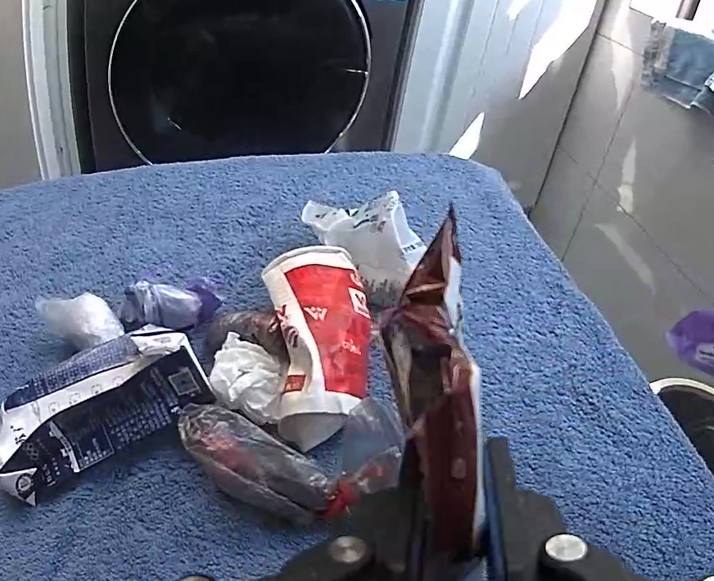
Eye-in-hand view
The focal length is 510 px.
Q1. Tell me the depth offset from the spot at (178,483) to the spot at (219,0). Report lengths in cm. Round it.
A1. 48

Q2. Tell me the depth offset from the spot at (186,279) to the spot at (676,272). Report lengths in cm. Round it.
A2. 41

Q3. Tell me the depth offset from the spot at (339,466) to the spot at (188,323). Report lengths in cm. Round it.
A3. 5

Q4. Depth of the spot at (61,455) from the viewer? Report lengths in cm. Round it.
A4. 23

